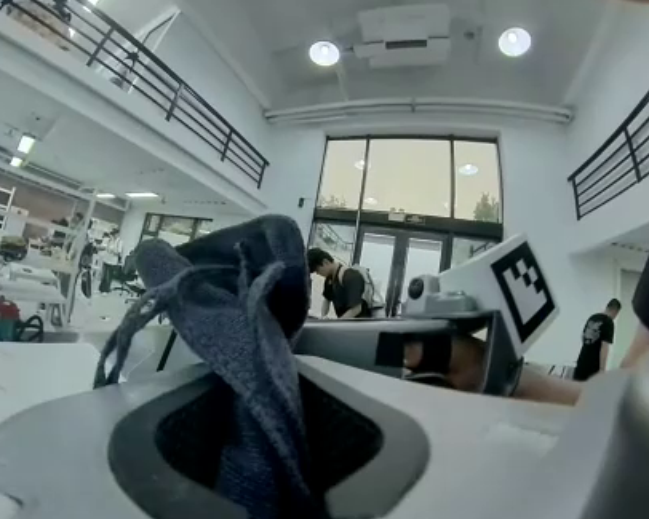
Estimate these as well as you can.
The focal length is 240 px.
Could you check if the point at x=400, y=136 is closer to the camera than 8 ft?
No.
distance camera the point at x=462, y=248
Tell me briefly.
The depth is 13.5 ft.
Can you estimate how far the point at x=462, y=248 is from the point at x=384, y=136? Tell me briefly.
approx 8.9 ft
Estimate the camera's range to the point at x=405, y=189. Tell me briefly.
That's 14.9 ft.
